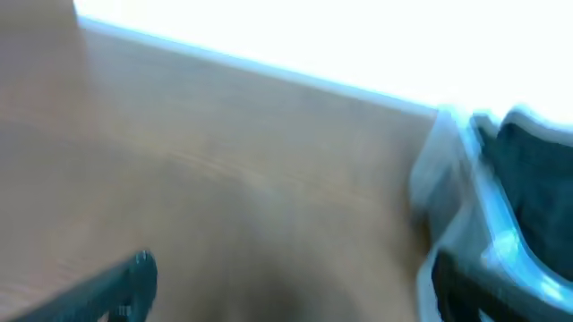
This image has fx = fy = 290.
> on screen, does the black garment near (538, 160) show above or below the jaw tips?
In the picture, the black garment near (538, 160) is above the jaw tips.
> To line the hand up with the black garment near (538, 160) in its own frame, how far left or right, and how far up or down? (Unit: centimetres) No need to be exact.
It's 20 cm right and 3 cm down in the gripper's frame.
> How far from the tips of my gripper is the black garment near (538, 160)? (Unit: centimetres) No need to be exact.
The black garment near (538, 160) is 24 cm away.
